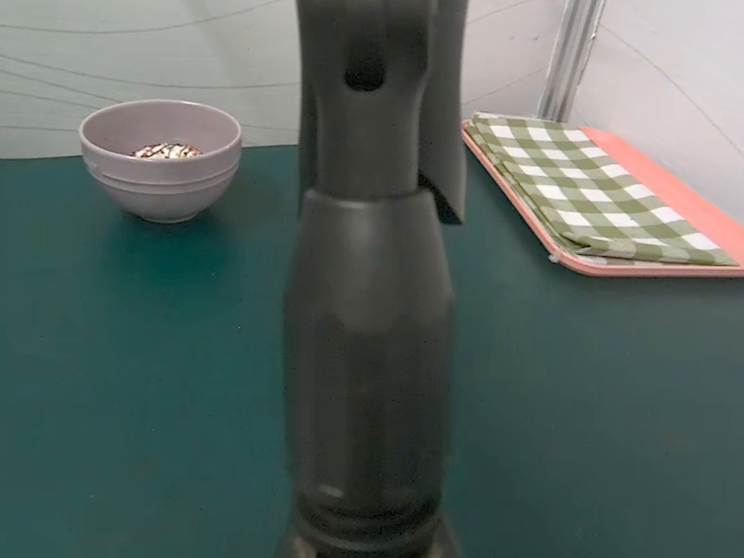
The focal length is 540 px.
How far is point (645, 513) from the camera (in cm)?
27.4
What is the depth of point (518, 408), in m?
0.321
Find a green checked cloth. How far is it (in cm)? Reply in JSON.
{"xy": [584, 194], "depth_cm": 54.7}
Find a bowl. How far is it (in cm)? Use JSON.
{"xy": [166, 190], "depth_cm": 39.4}
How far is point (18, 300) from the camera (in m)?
0.342
